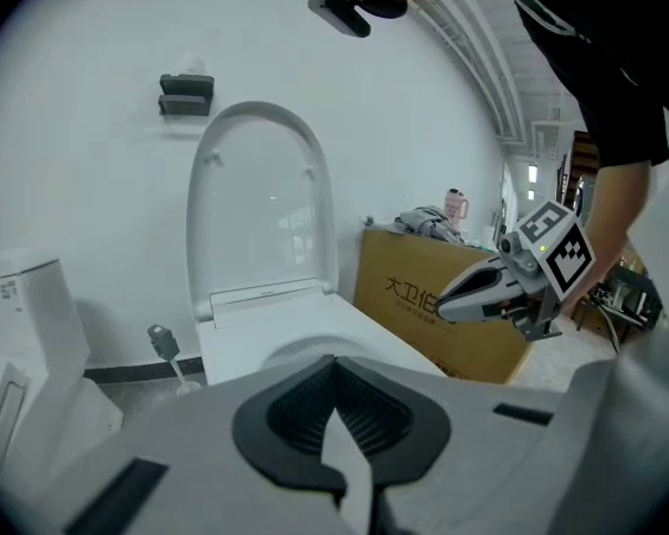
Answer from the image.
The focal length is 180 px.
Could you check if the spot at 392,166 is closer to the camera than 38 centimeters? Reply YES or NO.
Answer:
NO
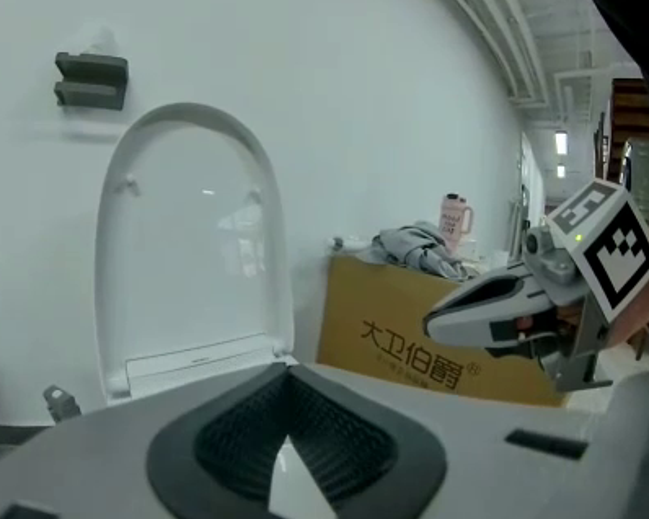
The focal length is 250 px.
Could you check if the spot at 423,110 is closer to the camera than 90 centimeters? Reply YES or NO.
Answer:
NO
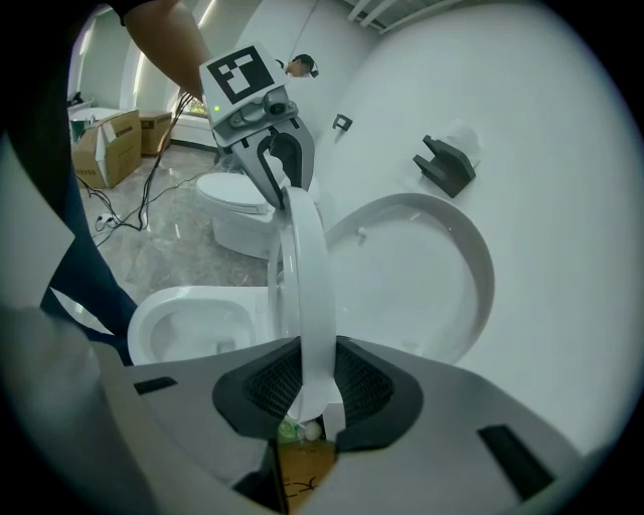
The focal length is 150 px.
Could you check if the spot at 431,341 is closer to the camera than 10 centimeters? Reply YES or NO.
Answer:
NO
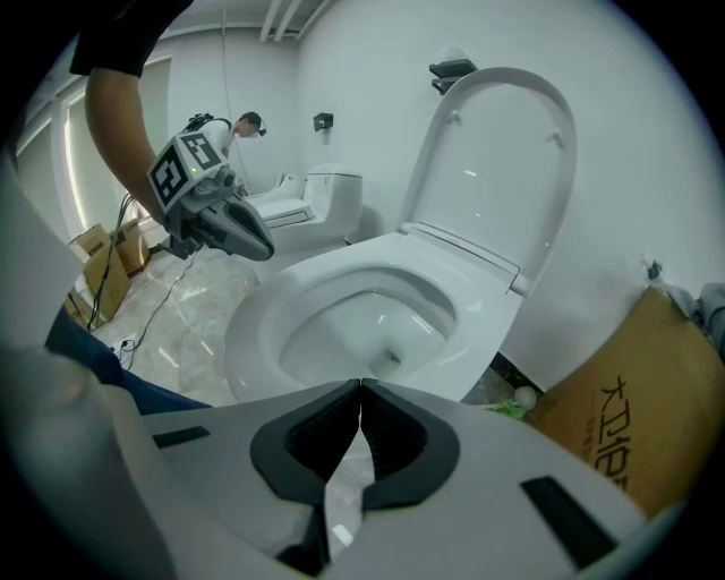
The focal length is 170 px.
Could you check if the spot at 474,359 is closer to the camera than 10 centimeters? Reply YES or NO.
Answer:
NO
